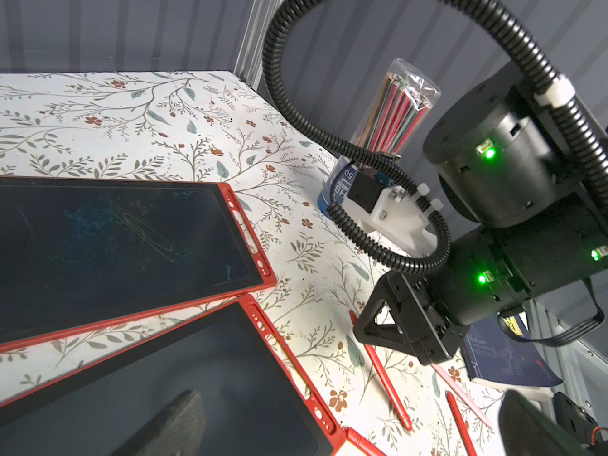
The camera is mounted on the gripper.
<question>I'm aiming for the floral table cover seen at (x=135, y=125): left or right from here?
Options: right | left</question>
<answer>left</answer>
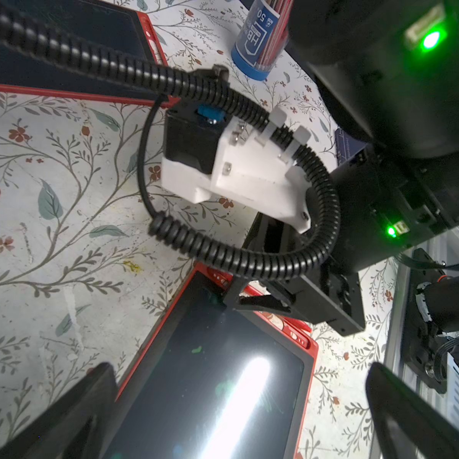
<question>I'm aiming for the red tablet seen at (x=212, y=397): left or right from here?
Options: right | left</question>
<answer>left</answer>
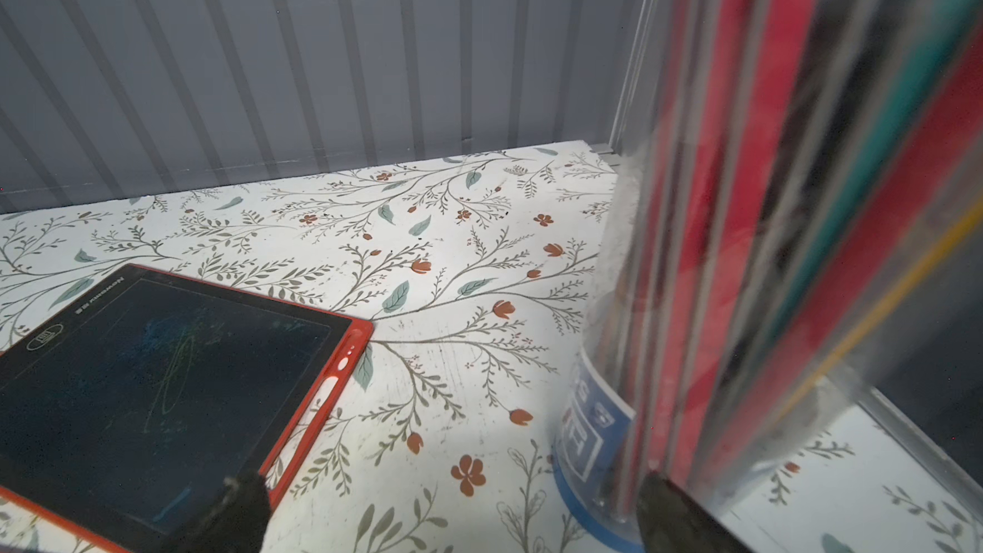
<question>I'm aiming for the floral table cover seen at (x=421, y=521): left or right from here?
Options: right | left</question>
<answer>left</answer>
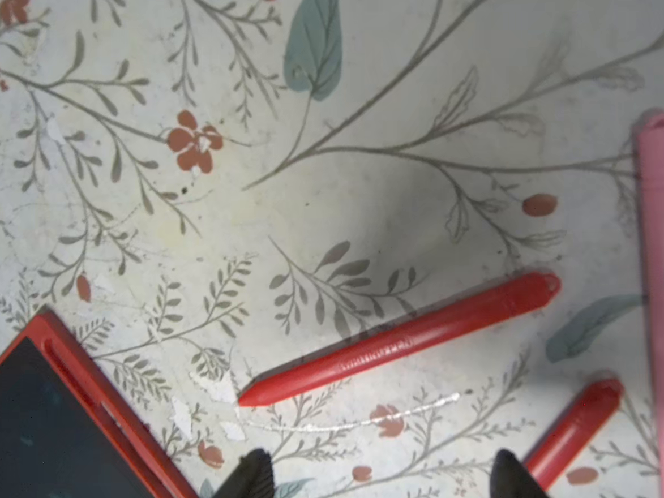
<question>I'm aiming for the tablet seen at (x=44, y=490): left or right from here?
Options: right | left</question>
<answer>left</answer>
